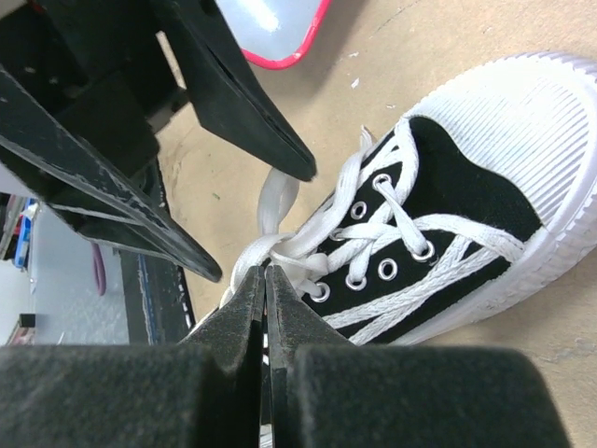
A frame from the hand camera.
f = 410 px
Which of the two, the shoe at x=520, y=121 or the spot at pixel x=72, y=214, is further from the camera? Answer: the spot at pixel x=72, y=214
Which of the two, the spot at pixel x=316, y=46 or the spot at pixel x=6, y=282, is further from the camera? Answer: the spot at pixel x=6, y=282
What's the distance to the spot at pixel x=382, y=201 from the camera position? Answer: 17.5 cm
From where this photo was taken, how far away is the spot at pixel x=423, y=186? Answer: 16.7 cm
From the camera, how far is the spot at pixel x=168, y=26? Answer: 16.1 cm
Not the pixel distance, the real one: how far is the shoe at x=520, y=121 from the spot at pixel x=382, y=201? Answer: 5.7 cm
